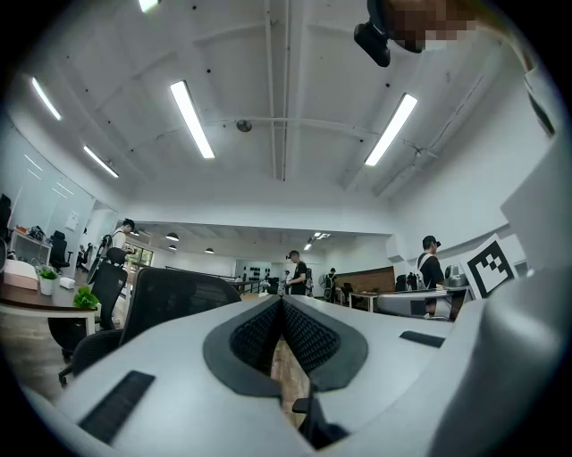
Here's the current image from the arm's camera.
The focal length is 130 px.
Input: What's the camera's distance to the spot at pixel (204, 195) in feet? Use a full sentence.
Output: The z-distance from the camera to the spot at pixel (204, 195) is 9.6 ft.
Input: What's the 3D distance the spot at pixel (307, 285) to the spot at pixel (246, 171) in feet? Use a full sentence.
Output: The estimated distance from the spot at pixel (246, 171) to the spot at pixel (307, 285) is 9.6 ft.
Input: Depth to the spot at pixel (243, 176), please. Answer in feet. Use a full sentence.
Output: From where the picture was taken, the spot at pixel (243, 176) is about 10.3 ft away.
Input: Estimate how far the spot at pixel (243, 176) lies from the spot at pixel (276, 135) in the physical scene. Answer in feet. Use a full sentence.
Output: The segment joining the spot at pixel (276, 135) and the spot at pixel (243, 176) has a length of 4.6 ft.
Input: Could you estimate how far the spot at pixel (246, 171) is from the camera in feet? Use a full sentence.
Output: The z-distance from the camera to the spot at pixel (246, 171) is 10.2 ft.
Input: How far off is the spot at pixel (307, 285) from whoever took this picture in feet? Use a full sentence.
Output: The depth at the spot at pixel (307, 285) is 7.8 ft.
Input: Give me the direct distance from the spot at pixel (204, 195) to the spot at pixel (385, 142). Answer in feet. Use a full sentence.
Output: The vector from the spot at pixel (204, 195) to the spot at pixel (385, 142) has a length of 12.1 ft.
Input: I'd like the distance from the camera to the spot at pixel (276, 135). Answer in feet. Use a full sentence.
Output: The spot at pixel (276, 135) has a depth from the camera of 6.9 ft.
